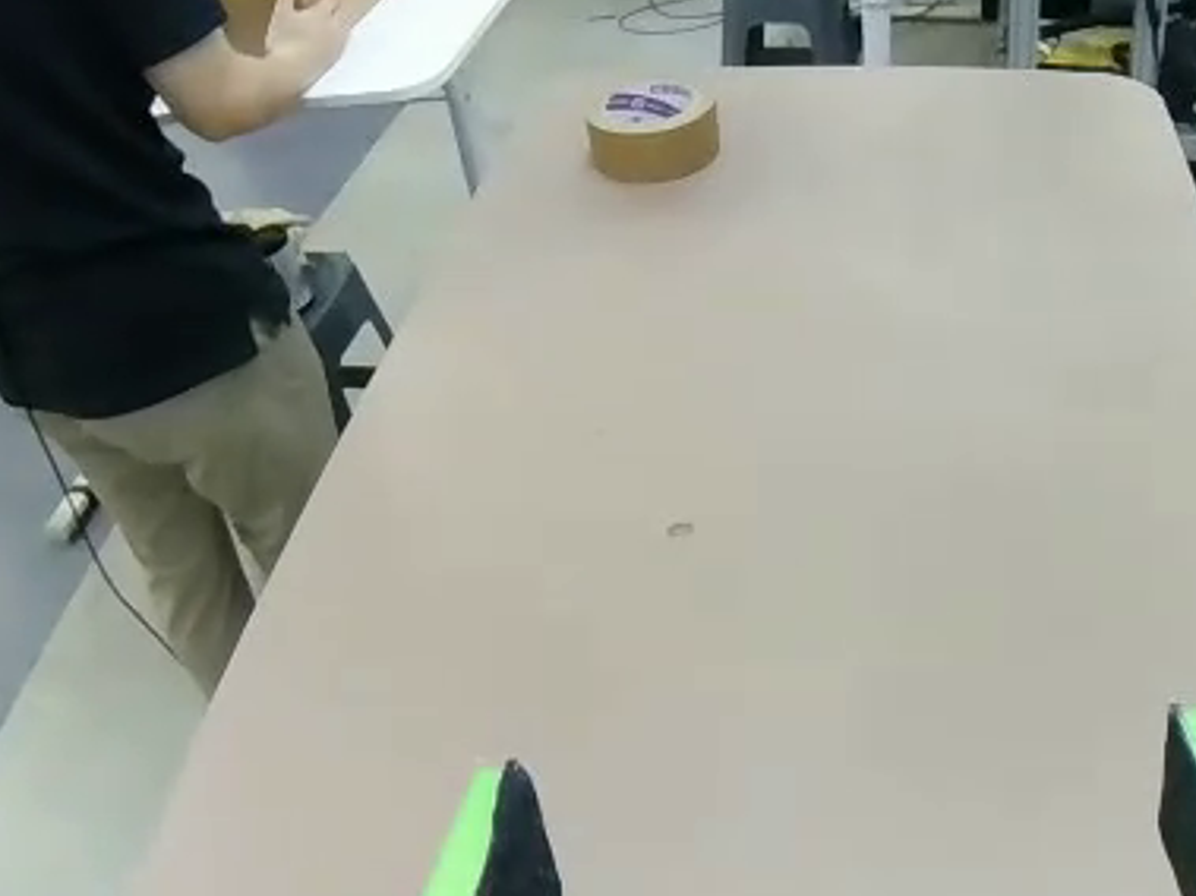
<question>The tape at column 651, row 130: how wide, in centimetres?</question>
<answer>10.6 centimetres</answer>
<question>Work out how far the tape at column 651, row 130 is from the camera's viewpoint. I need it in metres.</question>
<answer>0.895 metres</answer>
